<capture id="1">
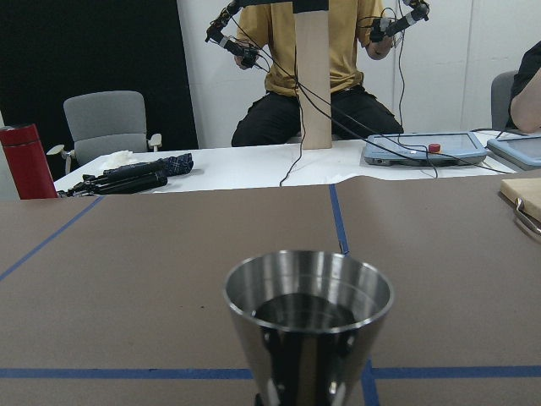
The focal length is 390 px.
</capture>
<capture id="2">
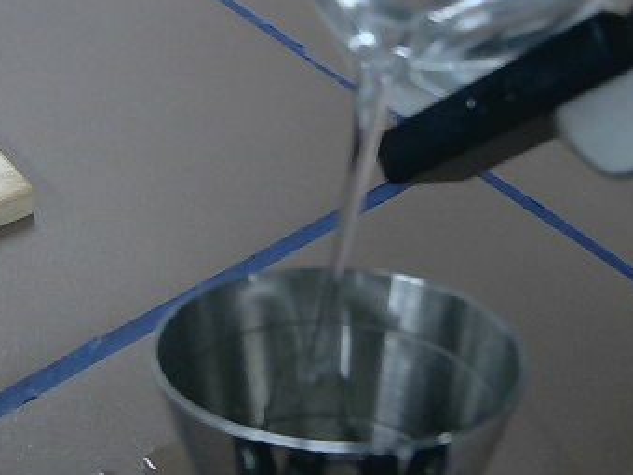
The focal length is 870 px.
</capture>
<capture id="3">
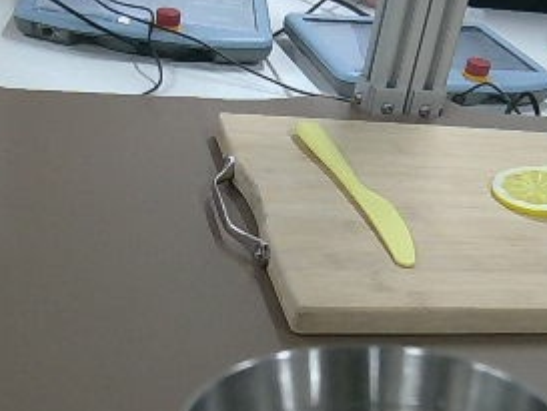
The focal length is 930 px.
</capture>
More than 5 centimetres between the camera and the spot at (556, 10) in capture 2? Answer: Yep.
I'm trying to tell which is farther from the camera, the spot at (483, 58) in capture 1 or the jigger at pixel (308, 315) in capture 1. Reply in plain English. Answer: Seen from the camera, of the spot at (483, 58) in capture 1 and the jigger at pixel (308, 315) in capture 1 the further one is the spot at (483, 58) in capture 1.
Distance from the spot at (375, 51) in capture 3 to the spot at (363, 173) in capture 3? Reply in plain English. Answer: In the real scene, the spot at (363, 173) in capture 3 and the spot at (375, 51) in capture 3 are separated by 14.7 centimetres, point to point.
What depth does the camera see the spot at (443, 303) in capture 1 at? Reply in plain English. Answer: Looking through the camera, the spot at (443, 303) in capture 1 is about 35.5 centimetres away.
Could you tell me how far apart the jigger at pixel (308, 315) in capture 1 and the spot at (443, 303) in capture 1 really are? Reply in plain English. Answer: The direct distance between the jigger at pixel (308, 315) in capture 1 and the spot at (443, 303) in capture 1 works out to 26.7 centimetres.
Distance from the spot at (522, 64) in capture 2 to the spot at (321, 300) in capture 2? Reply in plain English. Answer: The spot at (321, 300) in capture 2 and the spot at (522, 64) in capture 2 sit about 7.0 centimetres from each other.
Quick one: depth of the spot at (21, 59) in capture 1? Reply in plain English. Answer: The picture puts the spot at (21, 59) in capture 1 at a depth of 219.1 centimetres.
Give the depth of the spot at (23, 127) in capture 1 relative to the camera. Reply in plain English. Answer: The estimated depth of the spot at (23, 127) in capture 1 from the camera is 70.4 centimetres.
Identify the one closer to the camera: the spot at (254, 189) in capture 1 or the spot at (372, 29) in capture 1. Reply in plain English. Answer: Of the spot at (254, 189) in capture 1 and the spot at (372, 29) in capture 1, the shallower in depth is the spot at (254, 189) in capture 1.
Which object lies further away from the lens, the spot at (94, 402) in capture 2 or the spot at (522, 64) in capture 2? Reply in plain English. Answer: Given the spot at (94, 402) in capture 2 and the spot at (522, 64) in capture 2, the farther one from the lens is the spot at (94, 402) in capture 2.
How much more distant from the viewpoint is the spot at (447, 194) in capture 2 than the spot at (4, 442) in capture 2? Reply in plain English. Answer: Subtracting the depth of the spot at (4, 442) in capture 2 from that of the spot at (447, 194) in capture 2 gives 17.5 centimetres.
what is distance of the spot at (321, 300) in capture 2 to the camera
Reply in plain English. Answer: The picture puts the spot at (321, 300) in capture 2 at a depth of 17.0 centimetres.
